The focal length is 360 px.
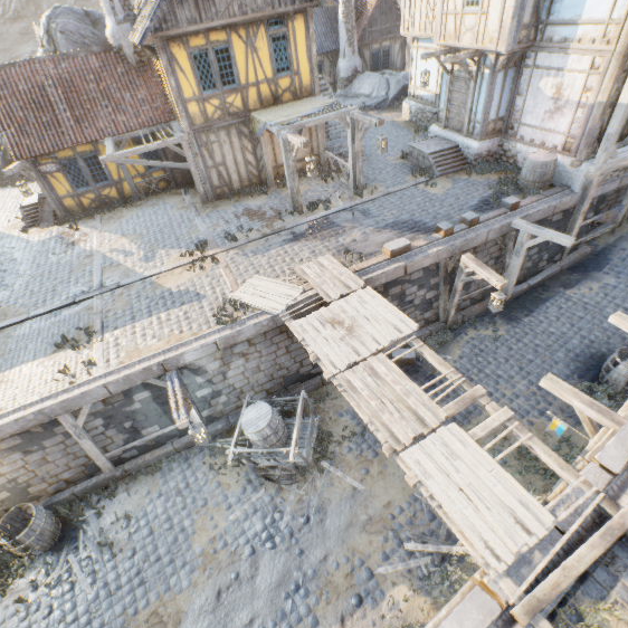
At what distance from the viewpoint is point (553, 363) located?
458 inches

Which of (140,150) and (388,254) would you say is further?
(140,150)

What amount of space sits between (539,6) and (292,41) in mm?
8271

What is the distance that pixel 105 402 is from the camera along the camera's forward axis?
9168 mm

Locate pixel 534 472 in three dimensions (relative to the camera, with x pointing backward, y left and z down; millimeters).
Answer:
(-9085, -5497, 3958)

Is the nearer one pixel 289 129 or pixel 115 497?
pixel 115 497

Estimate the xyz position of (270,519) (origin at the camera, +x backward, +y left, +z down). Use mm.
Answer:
(-9088, 1119, 5264)

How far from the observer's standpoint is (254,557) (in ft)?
27.9

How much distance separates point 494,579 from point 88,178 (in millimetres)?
19409

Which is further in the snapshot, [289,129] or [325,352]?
[289,129]

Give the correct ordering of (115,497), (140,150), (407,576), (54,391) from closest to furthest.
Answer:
(407,576)
(54,391)
(115,497)
(140,150)

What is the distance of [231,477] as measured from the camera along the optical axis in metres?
9.98

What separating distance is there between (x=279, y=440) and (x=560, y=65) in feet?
48.3

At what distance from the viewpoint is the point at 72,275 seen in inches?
502

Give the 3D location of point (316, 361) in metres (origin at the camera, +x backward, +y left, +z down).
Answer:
(-8.35, -0.05, 1.12)

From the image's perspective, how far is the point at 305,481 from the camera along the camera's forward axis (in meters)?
9.71

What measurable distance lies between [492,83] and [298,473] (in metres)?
14.9

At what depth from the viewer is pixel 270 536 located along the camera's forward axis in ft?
28.8

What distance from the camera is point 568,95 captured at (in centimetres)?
1209

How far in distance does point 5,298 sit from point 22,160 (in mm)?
6183

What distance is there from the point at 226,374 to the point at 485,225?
9516mm

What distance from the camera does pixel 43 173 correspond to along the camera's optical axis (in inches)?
584

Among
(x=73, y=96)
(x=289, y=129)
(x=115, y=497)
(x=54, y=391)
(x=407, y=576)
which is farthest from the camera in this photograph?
(x=73, y=96)
